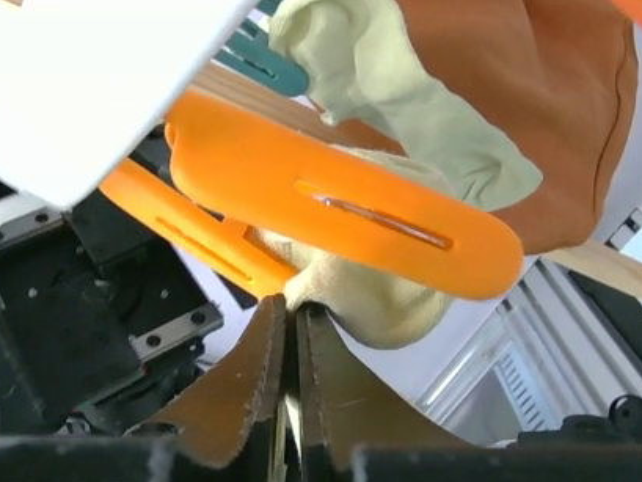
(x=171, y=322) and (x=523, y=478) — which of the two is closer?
(x=523, y=478)

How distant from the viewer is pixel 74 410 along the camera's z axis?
239 mm

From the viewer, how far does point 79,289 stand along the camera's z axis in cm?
26.9

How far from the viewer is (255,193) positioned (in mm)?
145

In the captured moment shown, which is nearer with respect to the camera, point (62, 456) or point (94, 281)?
point (62, 456)

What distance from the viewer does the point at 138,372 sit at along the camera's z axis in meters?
0.250

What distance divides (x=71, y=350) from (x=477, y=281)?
0.179m

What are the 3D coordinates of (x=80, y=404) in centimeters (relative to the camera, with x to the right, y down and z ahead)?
(-9.7, 6.6, 23.8)

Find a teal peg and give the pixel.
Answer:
(262, 60)

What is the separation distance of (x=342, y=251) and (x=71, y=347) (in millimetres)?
159

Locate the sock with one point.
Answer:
(412, 99)

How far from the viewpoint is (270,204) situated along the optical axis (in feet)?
0.475

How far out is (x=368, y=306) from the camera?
149mm

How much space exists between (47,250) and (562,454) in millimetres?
285

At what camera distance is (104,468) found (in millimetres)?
34

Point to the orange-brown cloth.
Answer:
(553, 99)

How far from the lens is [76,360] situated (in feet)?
0.816

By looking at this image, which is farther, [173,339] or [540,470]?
[173,339]

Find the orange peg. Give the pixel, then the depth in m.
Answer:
[333,193], 0.146 m

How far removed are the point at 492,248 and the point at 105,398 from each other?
0.576 feet

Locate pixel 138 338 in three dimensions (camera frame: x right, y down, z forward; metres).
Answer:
(-0.079, 0.042, 0.259)
